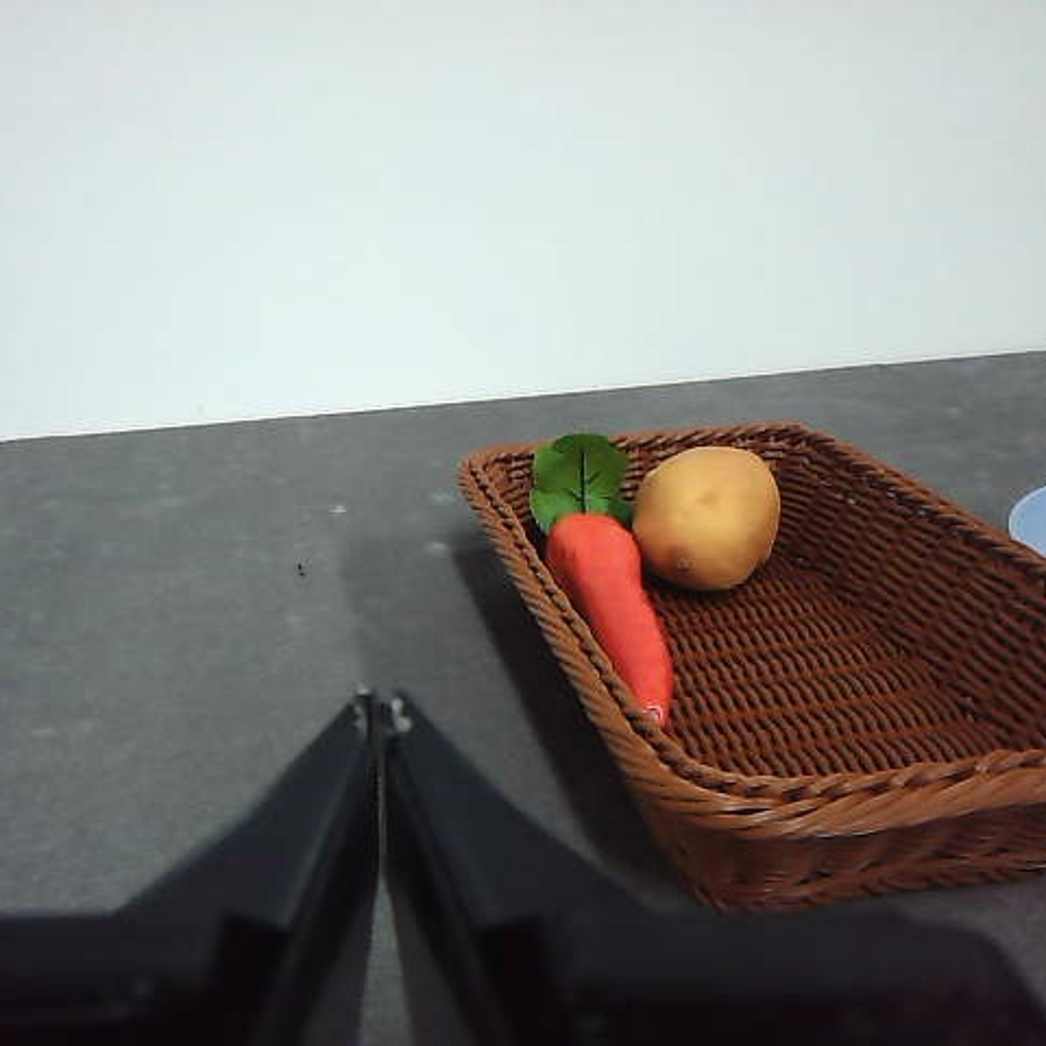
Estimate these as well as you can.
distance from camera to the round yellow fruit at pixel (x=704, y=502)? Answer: 440 mm, roughly.
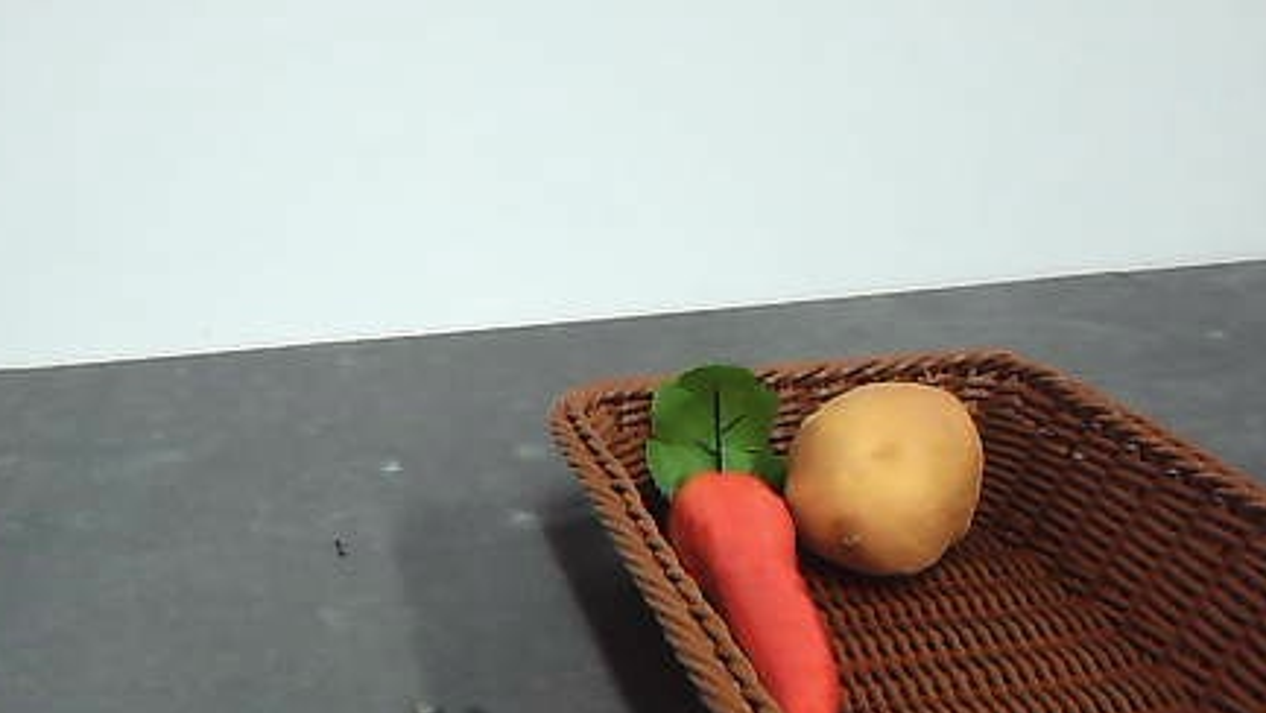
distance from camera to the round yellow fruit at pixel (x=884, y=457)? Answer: 440 mm, roughly.
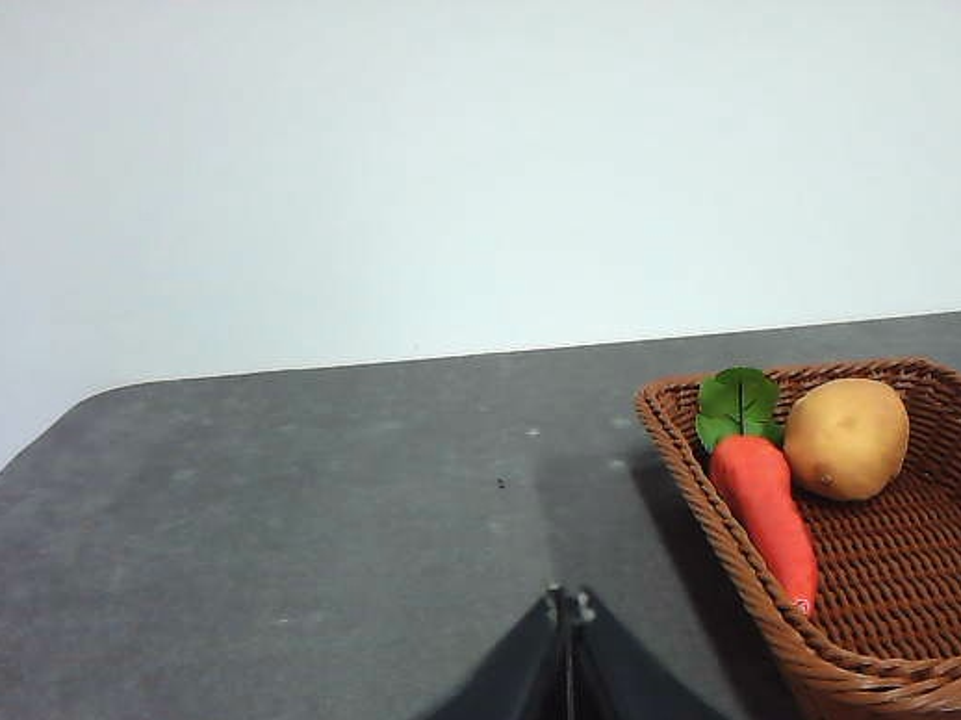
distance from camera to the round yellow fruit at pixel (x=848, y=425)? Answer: 440 mm, roughly.
